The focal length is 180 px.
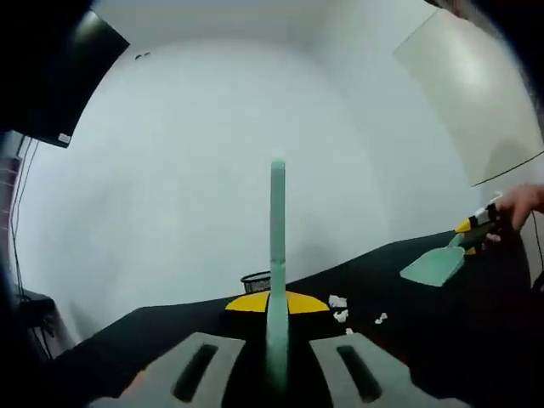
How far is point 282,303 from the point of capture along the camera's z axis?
0.08m

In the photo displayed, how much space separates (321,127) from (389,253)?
2.246 ft

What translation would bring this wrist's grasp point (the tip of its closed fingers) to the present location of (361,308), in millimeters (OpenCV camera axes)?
(153, 126, 135)

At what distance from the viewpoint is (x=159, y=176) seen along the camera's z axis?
55.4cm

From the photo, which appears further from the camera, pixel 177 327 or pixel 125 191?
pixel 125 191

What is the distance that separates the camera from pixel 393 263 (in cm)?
45.0

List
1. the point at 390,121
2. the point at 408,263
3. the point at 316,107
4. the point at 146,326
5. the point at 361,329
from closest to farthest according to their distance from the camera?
the point at 361,329
the point at 146,326
the point at 408,263
the point at 390,121
the point at 316,107

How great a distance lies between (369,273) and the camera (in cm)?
44.9

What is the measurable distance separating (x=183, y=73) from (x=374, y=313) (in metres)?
1.23

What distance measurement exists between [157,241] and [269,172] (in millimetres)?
495

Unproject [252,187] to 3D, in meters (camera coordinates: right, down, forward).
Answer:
(-0.095, -0.081, 0.662)

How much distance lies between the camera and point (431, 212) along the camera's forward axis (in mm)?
587

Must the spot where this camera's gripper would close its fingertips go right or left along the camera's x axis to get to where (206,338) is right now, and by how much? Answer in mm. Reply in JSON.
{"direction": "left", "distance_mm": 25}

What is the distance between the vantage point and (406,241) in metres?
0.67

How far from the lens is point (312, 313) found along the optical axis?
78 mm

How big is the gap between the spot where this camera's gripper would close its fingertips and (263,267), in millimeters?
513

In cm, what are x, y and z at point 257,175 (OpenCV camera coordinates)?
(-7.5, -12.9, 67.9)

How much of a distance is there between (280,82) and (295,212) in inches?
30.03

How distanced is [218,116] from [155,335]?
2.639ft

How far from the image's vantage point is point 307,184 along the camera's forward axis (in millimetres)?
742

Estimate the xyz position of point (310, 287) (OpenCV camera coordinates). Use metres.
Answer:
(0.098, 0.231, 0.487)

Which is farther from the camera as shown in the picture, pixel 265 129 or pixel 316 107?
pixel 316 107

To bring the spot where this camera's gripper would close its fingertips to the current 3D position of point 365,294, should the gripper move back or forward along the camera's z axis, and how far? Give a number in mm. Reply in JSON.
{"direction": "forward", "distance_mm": 192}

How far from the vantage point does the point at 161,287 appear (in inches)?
18.82

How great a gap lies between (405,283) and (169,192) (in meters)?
0.74

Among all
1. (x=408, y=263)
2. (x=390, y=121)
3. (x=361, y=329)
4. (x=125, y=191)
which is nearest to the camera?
(x=361, y=329)

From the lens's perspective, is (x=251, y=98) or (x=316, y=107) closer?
(x=251, y=98)
